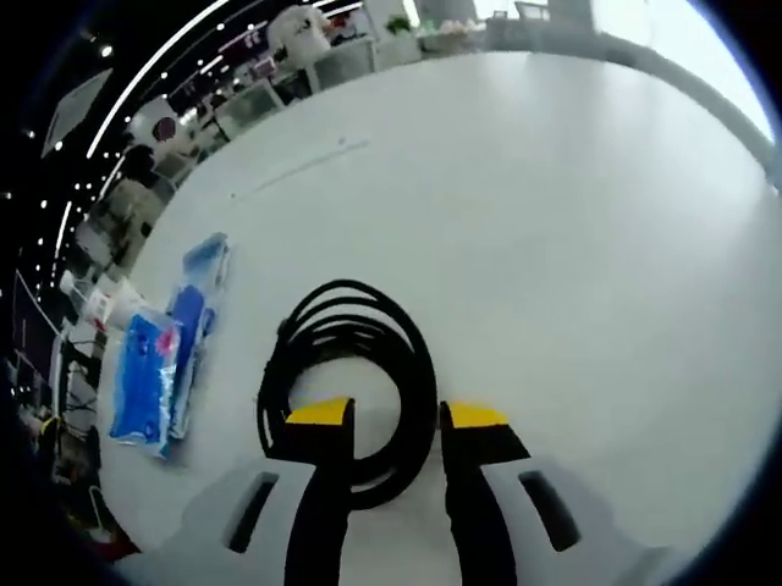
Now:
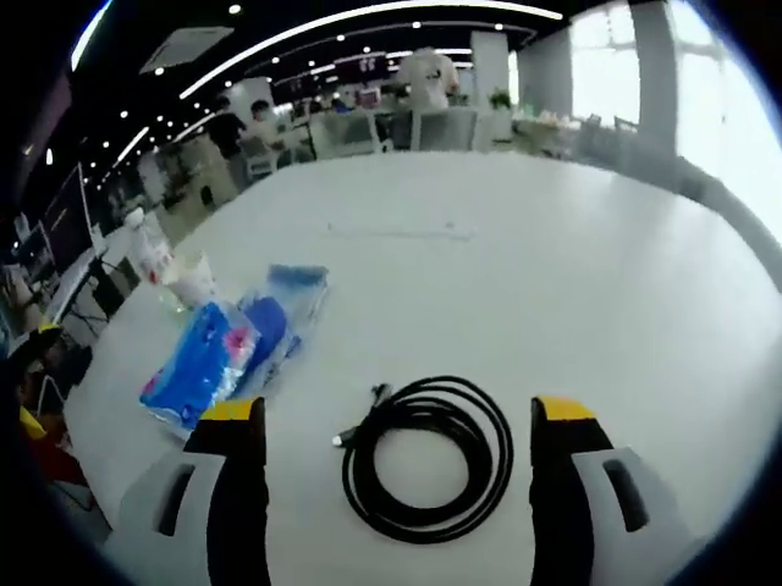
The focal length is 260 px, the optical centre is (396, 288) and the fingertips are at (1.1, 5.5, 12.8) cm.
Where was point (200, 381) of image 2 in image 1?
[150, 395]
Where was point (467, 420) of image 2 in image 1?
[376, 330]
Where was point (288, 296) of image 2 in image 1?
[202, 276]
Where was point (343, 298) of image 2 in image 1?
[250, 255]
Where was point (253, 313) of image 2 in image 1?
[177, 309]
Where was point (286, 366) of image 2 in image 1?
[210, 344]
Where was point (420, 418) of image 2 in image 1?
[325, 346]
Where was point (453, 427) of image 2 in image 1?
[362, 343]
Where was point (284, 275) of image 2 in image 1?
[195, 258]
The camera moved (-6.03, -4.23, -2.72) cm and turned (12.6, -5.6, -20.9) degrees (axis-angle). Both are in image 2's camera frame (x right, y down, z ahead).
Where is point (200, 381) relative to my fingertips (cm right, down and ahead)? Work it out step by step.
In image 1: (150, 395)
Lens distortion: too large to triangulate
Estimated depth ≈ 17.2 cm
Right of the camera ≈ -17.4 cm
Down from the camera ≈ 8.4 cm
From the fingertips = (right, down, depth) - fingertips = (-17.4, 8.4, 17.2) - (1.1, 5.5, 12.8) = (-18.5, 2.9, 4.4) cm
Between the fingers? no
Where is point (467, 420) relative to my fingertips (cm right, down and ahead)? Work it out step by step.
In image 1: (376, 330)
Lens distortion: too large to triangulate
Estimated depth ≈ 16.1 cm
Right of the camera ≈ 5.0 cm
Down from the camera ≈ 9.4 cm
From the fingertips = (right, down, depth) - fingertips = (5.0, 9.4, 16.1) - (1.1, 5.5, 12.8) = (3.9, 3.9, 3.3) cm
Between the fingers? no
